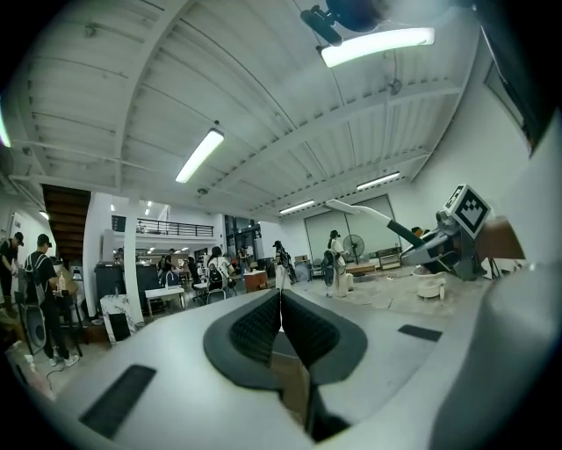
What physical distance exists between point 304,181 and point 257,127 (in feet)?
6.479

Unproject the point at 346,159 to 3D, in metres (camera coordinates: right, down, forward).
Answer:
(1.457, -1.438, 2.552)

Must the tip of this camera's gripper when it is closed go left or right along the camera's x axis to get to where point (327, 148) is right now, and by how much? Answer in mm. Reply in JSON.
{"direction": "right", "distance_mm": 872}

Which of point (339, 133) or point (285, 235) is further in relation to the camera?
point (285, 235)

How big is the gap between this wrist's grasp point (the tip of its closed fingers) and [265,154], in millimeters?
2229

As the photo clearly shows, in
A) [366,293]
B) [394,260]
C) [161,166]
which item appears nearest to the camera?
[161,166]

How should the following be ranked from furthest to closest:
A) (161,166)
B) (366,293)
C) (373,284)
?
(373,284) > (366,293) > (161,166)

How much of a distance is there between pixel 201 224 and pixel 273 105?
502.9cm

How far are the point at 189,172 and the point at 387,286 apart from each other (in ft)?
14.913

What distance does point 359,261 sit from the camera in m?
4.377

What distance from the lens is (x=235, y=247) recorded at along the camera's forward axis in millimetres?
5328

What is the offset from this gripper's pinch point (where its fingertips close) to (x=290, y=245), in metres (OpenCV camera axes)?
(0.431, 0.783, 5.309)

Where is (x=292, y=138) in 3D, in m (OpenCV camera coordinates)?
(0.193, -1.262, 1.724)

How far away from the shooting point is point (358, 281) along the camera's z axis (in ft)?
11.413

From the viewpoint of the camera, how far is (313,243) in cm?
516.7

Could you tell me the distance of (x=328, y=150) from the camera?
7.333 ft

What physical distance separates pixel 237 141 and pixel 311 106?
44.48 inches

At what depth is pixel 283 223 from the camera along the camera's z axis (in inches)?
220.97

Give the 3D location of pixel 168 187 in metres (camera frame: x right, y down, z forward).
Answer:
(-2.435, -0.827, 2.357)

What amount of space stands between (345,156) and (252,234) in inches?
161.38

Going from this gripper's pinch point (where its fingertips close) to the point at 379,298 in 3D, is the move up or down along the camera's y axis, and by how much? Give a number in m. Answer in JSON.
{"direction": "down", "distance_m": 1.386}

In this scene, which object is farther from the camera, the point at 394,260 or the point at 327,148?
the point at 394,260

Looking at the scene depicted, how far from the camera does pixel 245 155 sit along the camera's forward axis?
2.065 m

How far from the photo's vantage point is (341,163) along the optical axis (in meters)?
2.665

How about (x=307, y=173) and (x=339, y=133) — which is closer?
(x=339, y=133)

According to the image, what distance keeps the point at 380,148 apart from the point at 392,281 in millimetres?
3131

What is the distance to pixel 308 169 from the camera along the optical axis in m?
2.766
